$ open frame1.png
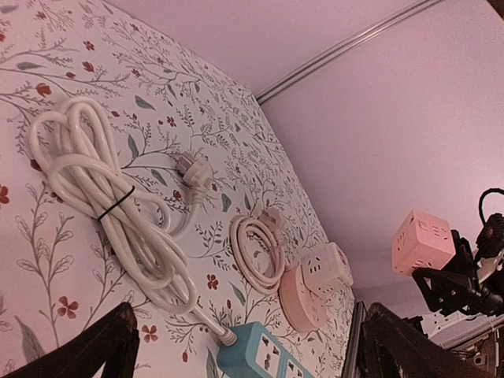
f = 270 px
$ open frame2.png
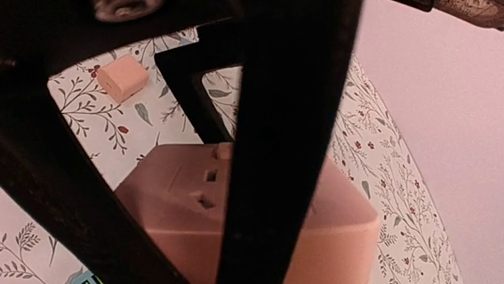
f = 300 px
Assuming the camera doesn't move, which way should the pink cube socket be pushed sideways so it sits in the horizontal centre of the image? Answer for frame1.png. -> left
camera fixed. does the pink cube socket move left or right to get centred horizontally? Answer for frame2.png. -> right
